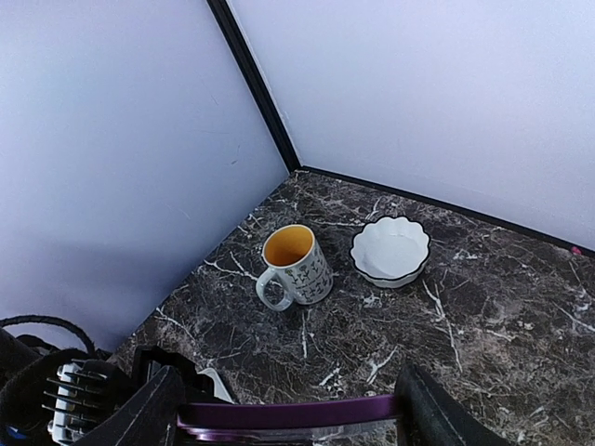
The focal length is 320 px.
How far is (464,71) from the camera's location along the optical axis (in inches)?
15.60

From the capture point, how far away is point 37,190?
0.477 m

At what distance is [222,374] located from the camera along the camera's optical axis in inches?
19.80

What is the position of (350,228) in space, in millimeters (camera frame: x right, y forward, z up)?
(125, 639, -8)

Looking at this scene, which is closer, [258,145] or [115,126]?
[115,126]

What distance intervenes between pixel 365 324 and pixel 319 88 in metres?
0.480

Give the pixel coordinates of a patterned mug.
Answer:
(296,264)

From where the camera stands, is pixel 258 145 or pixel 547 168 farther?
pixel 258 145

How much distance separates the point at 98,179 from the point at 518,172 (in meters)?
0.781

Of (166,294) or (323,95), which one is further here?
(166,294)

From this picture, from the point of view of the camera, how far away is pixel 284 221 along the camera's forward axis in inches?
28.71

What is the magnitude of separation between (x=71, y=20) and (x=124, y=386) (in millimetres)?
645

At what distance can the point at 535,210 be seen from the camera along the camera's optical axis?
45.3 cm

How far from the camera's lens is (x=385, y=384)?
40.1 cm

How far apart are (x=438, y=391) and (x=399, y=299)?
0.445 meters

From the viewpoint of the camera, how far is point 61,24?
409 millimetres

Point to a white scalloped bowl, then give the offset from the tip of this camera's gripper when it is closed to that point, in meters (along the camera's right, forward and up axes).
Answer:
(390, 251), offset (0.182, 0.457, 0.003)

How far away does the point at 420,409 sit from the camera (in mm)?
74

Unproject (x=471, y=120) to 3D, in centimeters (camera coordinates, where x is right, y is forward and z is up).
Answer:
(29.9, 44.5, 17.0)
